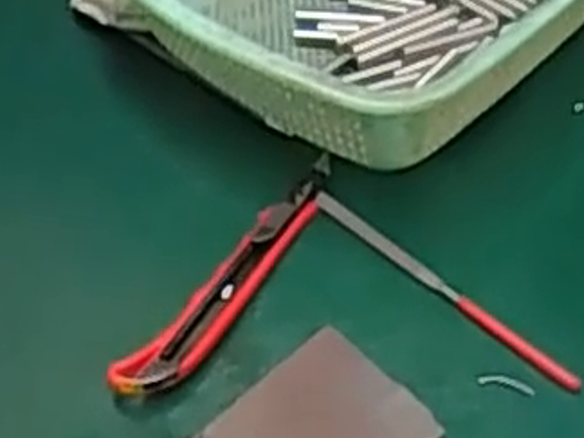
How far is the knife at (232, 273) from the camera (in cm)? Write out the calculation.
Opposite edges: (330, 171), (113, 392)
True size parallel to the image plane: about 13.3 cm
Size in pixels = sqrt((330 - 113)^2 + (392 - 171)^2) = 310 px
Focal length: about 1240 px
Depth = focal length * true size / size in pixels = 1240 * 13.3 / 310 = 53.2 cm
